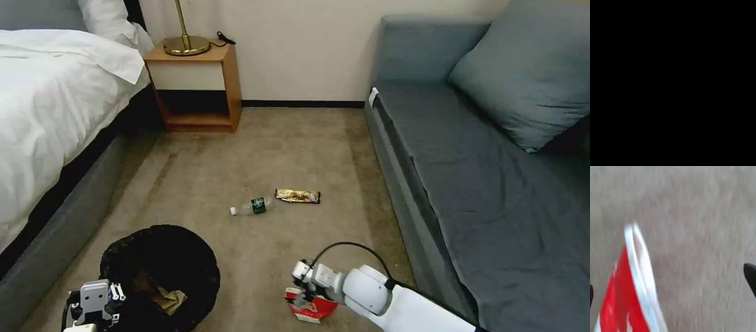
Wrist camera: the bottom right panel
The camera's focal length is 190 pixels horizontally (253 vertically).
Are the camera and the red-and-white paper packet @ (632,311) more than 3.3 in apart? yes
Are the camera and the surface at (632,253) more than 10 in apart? no
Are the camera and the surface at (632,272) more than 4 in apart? yes
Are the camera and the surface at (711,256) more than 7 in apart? yes
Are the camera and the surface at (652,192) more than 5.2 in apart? yes
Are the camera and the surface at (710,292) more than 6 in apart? yes
